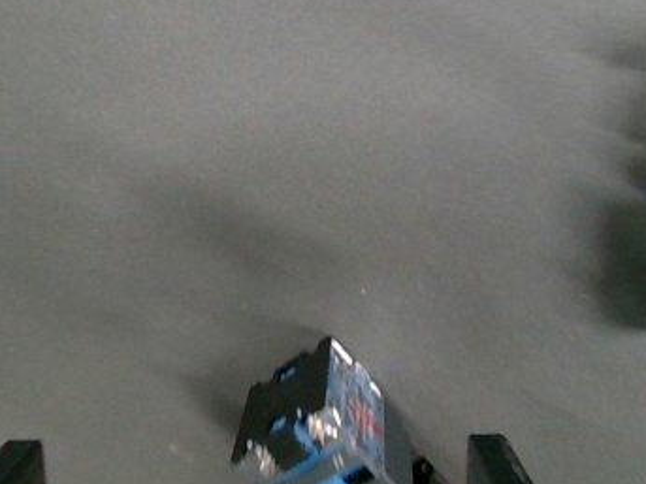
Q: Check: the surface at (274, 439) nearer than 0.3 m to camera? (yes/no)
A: Yes
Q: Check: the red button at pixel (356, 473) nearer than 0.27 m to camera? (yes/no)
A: Yes
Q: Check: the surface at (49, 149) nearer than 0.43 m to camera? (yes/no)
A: Yes
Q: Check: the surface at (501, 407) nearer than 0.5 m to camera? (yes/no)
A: Yes
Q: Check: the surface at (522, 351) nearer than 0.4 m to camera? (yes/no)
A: Yes
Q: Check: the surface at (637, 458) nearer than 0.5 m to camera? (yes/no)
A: Yes
